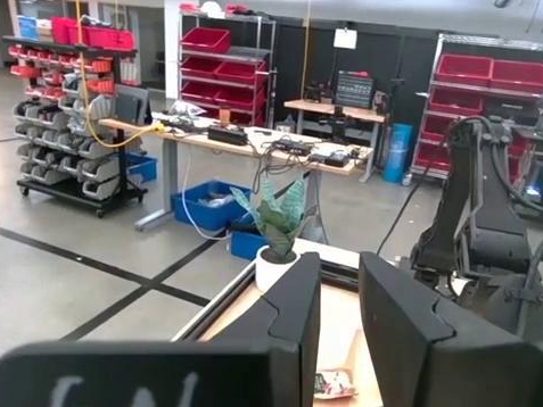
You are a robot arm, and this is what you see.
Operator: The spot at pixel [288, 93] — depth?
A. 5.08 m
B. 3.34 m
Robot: A. 5.08 m
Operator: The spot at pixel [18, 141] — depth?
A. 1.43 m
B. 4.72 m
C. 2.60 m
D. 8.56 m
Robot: B. 4.72 m
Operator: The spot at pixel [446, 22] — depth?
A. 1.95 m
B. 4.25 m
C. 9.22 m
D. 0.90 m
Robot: B. 4.25 m
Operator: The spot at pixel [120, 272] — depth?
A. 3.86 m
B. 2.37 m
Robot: B. 2.37 m
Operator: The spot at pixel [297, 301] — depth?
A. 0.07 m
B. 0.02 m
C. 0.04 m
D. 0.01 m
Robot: A. 0.07 m
